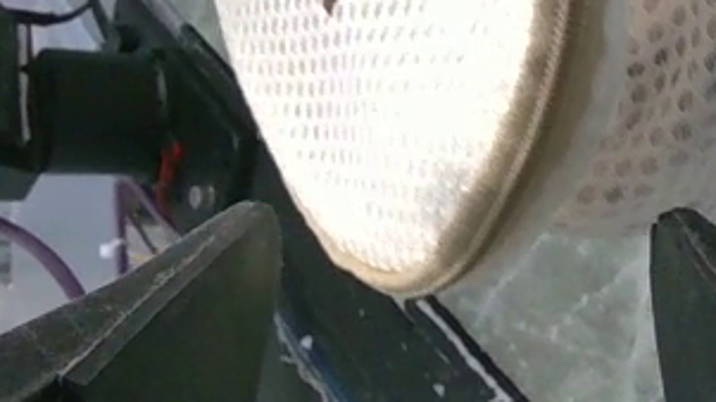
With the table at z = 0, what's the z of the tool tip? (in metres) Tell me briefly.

I'd estimate 0.110 m.

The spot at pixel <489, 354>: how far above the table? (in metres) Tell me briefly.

It's 0.000 m up.

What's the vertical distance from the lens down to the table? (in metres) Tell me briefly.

It's 0.199 m up.

